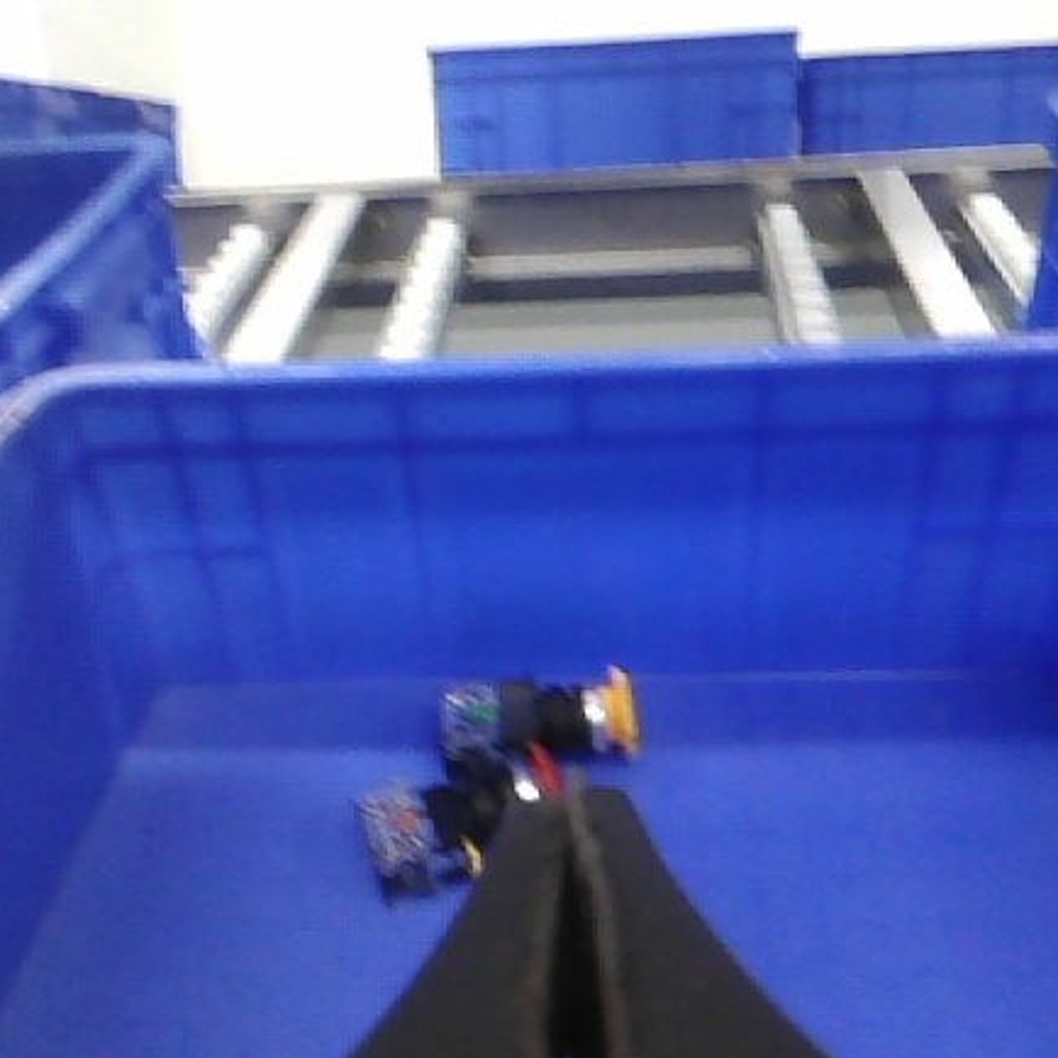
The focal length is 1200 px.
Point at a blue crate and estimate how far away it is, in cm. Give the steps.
Location: (627, 103)
Edges: (437, 113), (795, 94)
Apparent span = sqrt((795 - 437)**2 + (113 - 94)**2) = 359 px
Physical span ~ 42.3 cm
Distance = focal length * physical span / apparent span = 1200 * 42.3 / 359 = 141.4 cm
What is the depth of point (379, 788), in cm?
50.0
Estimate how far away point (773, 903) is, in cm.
44.2
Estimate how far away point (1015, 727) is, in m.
0.507
